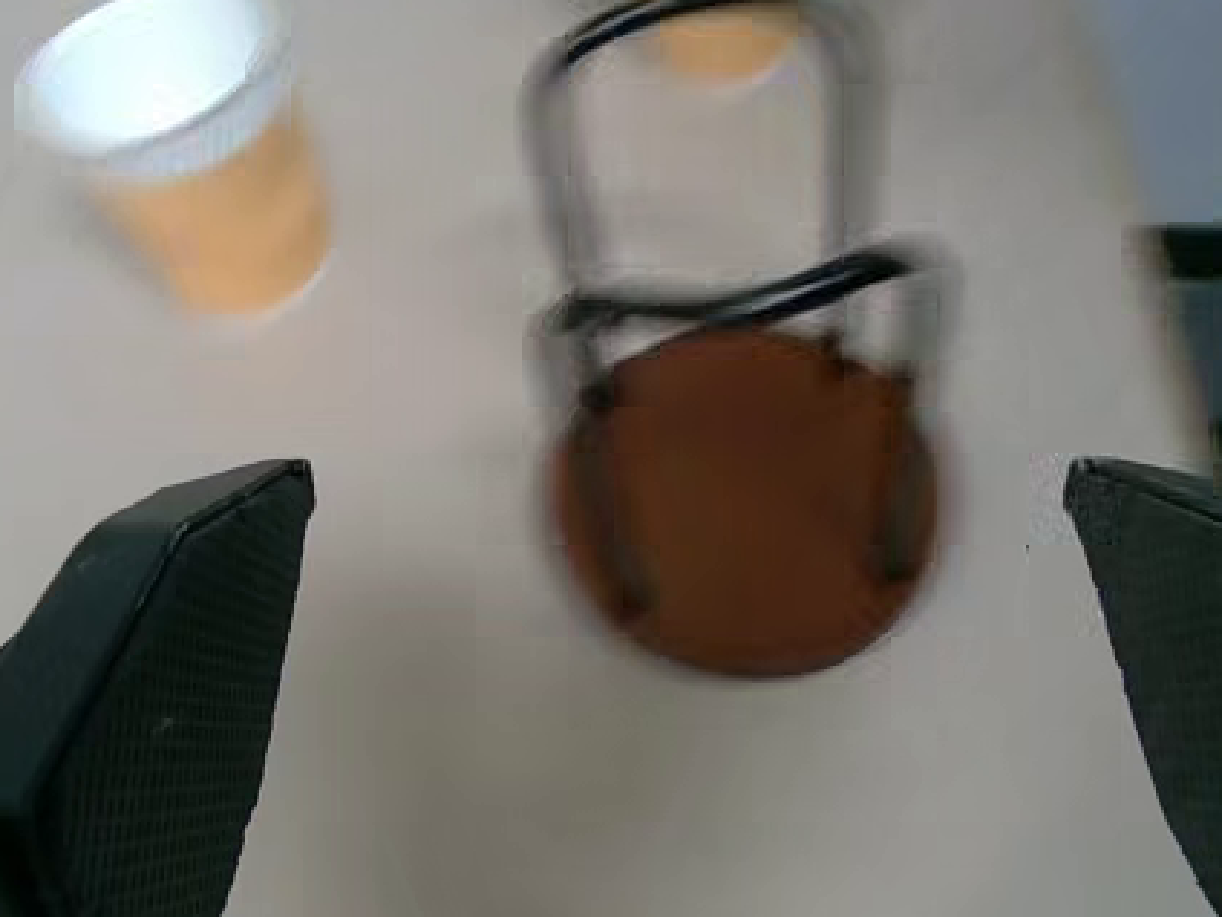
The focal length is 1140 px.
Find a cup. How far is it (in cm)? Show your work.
Position in the image: (185, 188)
Edge pixels: (88, 174), (308, 124)
Size in pixels = √((308 - 88)² + (174 - 124)²) = 226 px
Physical size ≈ 6.6 cm
Depth = focal length × physical size / size in pixels = 1140 × 6.6 / 226 = 33.3 cm
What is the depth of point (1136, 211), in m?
0.334
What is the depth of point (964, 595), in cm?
27.2
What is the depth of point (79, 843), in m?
0.062
